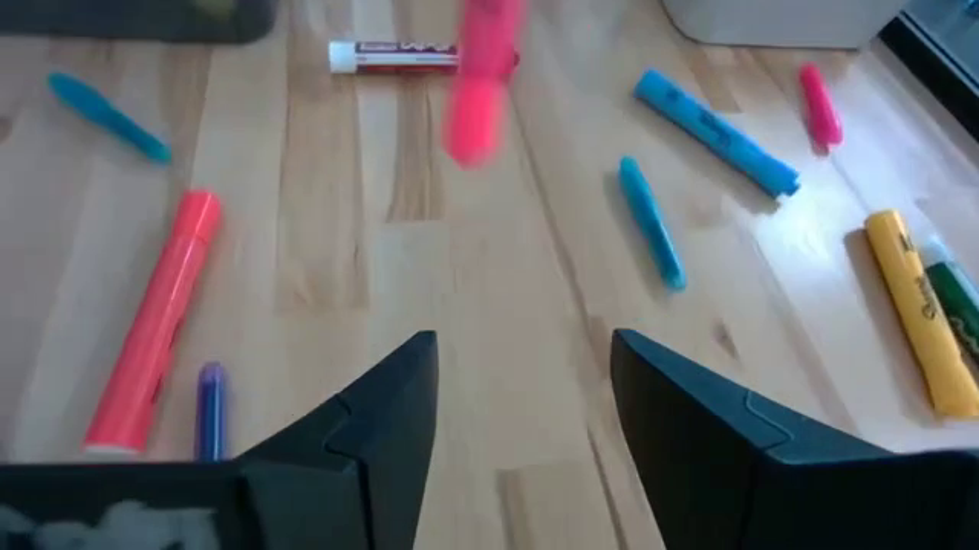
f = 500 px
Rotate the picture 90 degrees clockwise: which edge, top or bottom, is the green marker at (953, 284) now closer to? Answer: bottom
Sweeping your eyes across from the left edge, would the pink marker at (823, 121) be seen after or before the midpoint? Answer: after
